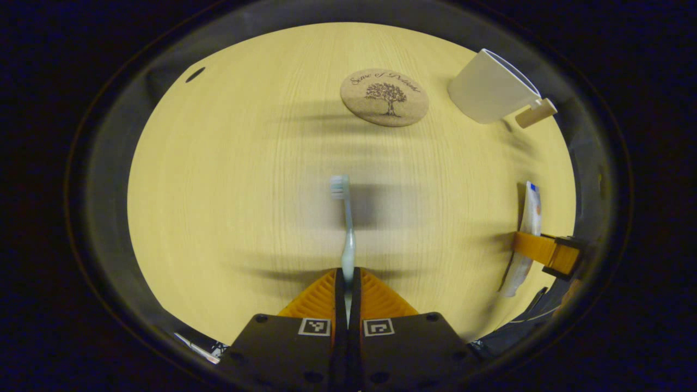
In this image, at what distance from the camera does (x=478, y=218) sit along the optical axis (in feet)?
0.51

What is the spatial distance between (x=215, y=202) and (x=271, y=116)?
12.9 centimetres

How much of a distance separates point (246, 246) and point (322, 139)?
0.15 metres

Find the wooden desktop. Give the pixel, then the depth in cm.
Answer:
(228, 180), 16.0 cm

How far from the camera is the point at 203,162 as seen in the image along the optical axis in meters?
0.16

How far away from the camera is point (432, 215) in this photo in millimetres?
157

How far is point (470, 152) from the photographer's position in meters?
0.16

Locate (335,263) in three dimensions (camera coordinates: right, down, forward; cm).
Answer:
(-1.1, 6.7, 15.2)

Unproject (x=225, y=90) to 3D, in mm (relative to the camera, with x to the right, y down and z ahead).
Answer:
(-182, -186, 158)

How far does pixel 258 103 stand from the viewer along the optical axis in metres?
0.16

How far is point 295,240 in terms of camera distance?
0.15m

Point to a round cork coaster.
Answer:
(384, 97)

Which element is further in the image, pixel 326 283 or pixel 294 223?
pixel 294 223

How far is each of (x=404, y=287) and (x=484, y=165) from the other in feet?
0.60

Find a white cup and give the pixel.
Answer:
[490,86]

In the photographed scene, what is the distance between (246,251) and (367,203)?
139 millimetres

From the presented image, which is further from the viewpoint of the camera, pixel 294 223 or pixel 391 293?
pixel 294 223

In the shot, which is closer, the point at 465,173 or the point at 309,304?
the point at 309,304

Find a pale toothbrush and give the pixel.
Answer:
(349, 251)

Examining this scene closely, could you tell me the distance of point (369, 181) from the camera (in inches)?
6.20

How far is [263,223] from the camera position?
0.519ft
